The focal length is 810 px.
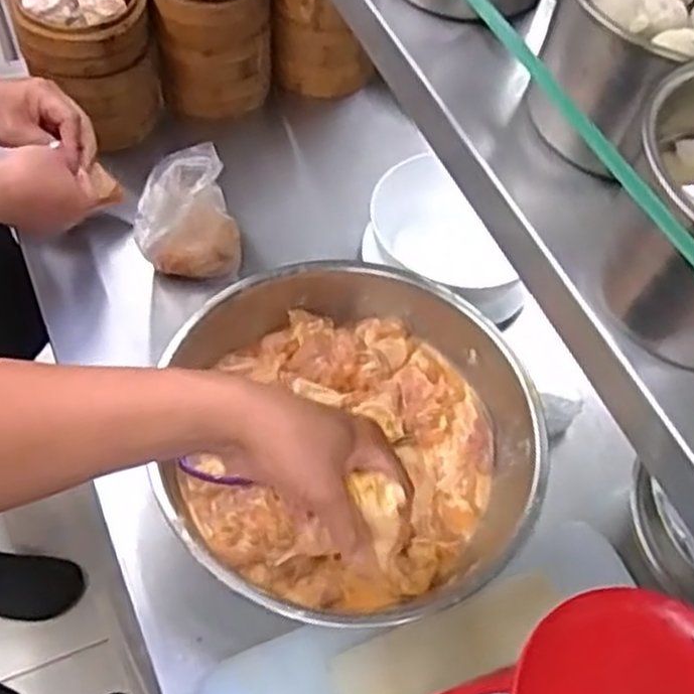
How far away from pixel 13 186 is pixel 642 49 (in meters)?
0.554

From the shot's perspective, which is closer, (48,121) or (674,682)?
(674,682)

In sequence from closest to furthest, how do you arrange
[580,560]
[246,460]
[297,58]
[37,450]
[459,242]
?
1. [37,450]
2. [246,460]
3. [580,560]
4. [459,242]
5. [297,58]

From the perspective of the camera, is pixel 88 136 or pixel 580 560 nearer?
pixel 580 560

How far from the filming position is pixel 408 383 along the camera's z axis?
2.506 ft

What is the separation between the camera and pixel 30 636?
1491 millimetres

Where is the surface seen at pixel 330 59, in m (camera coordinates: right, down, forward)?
(-0.022, -0.367, 1.029)

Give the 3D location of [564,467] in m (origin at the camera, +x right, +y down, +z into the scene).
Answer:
(0.218, 0.122, 0.824)

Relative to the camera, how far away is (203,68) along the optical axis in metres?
0.962

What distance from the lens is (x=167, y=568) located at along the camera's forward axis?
0.712 metres

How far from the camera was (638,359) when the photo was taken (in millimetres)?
407

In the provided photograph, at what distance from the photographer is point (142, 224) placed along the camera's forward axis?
29.26 inches

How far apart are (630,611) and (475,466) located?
225mm

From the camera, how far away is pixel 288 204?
1042 mm

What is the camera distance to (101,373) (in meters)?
0.468

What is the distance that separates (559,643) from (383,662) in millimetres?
176

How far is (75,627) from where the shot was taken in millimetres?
1510

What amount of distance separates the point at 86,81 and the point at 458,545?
25.20 inches

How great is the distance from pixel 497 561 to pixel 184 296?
0.448 metres

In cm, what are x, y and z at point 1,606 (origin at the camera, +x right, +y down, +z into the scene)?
(-65.0, 48.8, 148.4)

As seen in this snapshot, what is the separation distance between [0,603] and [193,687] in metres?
0.996

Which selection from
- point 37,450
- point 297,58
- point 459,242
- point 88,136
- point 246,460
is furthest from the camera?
point 297,58

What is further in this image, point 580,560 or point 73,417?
point 580,560
